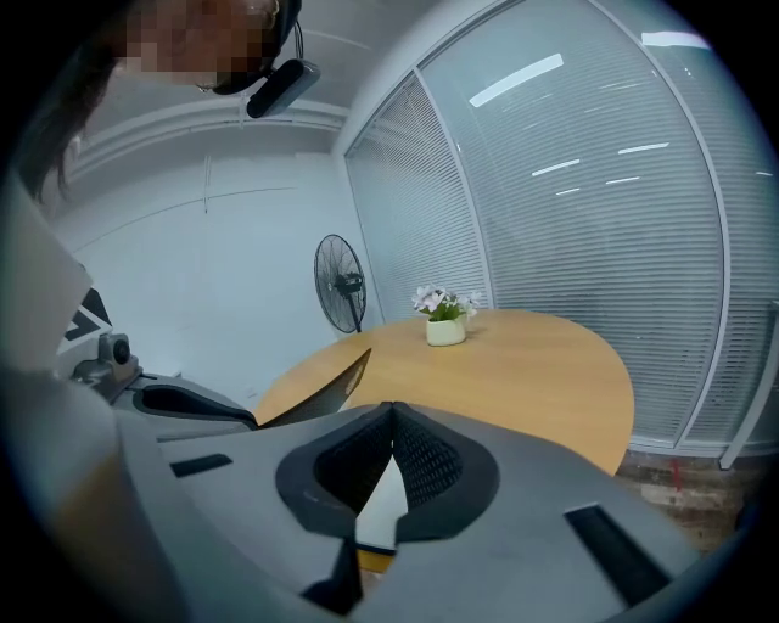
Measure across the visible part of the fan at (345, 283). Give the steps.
True span: about 38.9 cm
Endpoints: (316, 288), (363, 281)
Span in pixels = sqrt((363 - 316)^2 + (288 - 281)^2) = 48 px
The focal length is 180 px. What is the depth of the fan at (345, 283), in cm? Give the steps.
Distance = focal length * true span / span in pixels = 180 * 38.9 / 48 = 145.9 cm
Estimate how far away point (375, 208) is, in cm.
142.6
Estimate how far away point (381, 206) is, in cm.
135.5
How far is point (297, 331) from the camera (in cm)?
155.2
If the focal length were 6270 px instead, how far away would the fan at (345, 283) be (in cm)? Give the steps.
Distance = focal length * true span / span in pixels = 6270 * 38.9 / 48 = 5081.3 cm
